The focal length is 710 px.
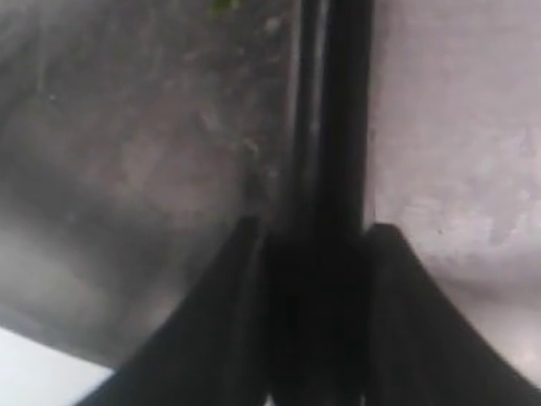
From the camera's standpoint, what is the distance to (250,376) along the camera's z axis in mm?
81

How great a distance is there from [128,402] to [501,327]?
0.290 feet

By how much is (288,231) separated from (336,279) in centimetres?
1.6

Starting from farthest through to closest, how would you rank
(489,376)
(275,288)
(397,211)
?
(397,211)
(275,288)
(489,376)

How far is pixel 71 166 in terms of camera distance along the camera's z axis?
0.418ft

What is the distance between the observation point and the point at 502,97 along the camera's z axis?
0.119m

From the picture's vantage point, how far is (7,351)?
15.1cm

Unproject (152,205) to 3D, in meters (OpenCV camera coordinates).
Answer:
(-0.021, 0.000, 0.131)

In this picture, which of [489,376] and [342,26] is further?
[342,26]

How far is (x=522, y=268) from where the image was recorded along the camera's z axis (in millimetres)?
136

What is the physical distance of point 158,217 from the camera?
0.132 m

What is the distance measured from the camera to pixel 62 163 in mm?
127

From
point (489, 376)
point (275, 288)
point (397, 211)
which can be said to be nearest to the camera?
point (489, 376)

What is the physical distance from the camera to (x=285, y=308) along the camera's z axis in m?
0.095

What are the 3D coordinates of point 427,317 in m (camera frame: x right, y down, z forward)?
(0.019, 0.014, 0.086)

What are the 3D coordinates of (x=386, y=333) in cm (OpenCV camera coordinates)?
(1.4, 1.6, 9.0)

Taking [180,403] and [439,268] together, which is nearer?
[180,403]

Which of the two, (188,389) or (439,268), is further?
(439,268)

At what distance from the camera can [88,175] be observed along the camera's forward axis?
0.128m

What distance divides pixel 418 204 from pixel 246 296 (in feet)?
0.153

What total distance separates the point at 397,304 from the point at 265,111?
4.5 centimetres

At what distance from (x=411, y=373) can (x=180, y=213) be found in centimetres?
6.3
